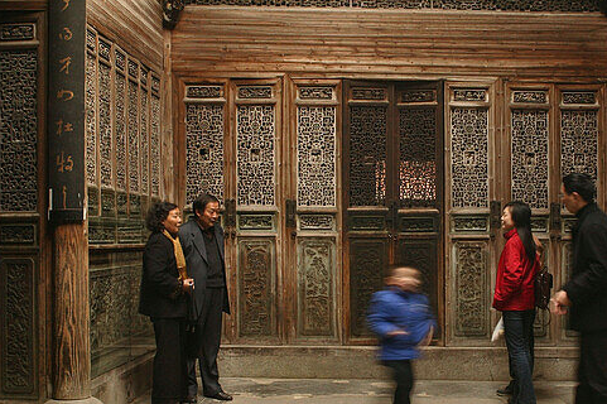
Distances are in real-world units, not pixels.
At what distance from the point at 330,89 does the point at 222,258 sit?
2.13 m

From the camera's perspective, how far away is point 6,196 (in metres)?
5.85

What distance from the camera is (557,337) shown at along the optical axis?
307 inches

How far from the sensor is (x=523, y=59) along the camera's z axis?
794 cm

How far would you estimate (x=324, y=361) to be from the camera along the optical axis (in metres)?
7.97

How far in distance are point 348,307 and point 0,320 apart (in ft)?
10.9

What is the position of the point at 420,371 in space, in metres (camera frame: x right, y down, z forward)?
(1.16, 1.65, 7.89)

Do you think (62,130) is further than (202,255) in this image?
No

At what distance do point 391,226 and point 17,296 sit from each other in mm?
3551

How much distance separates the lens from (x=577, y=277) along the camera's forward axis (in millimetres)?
4903

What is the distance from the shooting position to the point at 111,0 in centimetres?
664

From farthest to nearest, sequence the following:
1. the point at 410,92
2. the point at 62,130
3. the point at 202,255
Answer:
the point at 410,92 → the point at 202,255 → the point at 62,130

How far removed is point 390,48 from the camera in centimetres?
804

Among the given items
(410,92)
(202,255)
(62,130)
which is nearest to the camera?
(62,130)

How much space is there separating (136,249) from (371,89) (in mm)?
2723

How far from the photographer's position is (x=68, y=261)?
5.74 metres

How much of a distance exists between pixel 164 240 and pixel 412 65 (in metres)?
3.13

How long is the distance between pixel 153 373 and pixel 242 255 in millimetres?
1623

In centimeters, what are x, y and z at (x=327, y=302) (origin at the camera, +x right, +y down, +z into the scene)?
(25, 98, 803)

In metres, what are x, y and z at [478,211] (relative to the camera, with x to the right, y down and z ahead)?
(1.74, 0.09, 7.91)

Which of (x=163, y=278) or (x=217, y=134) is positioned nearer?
(x=163, y=278)

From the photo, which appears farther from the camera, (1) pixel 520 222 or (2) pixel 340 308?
(2) pixel 340 308

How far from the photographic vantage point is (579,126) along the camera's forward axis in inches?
311
